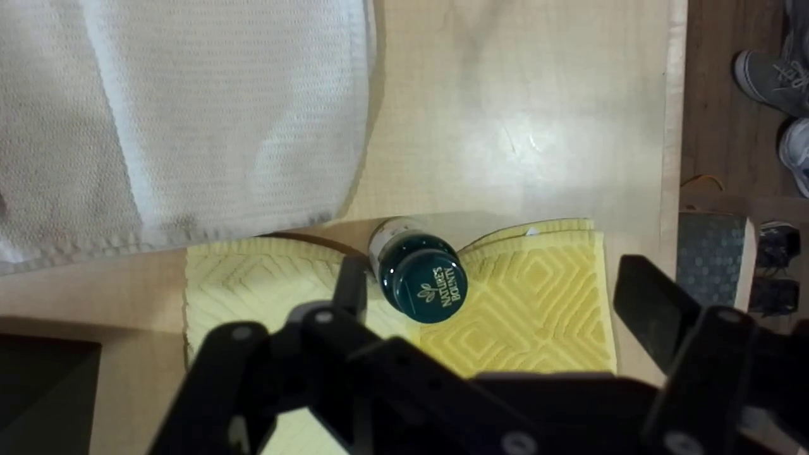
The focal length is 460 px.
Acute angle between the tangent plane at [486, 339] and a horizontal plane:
10 degrees
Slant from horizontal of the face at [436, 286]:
3 degrees
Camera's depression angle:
76 degrees
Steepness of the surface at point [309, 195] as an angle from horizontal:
20 degrees
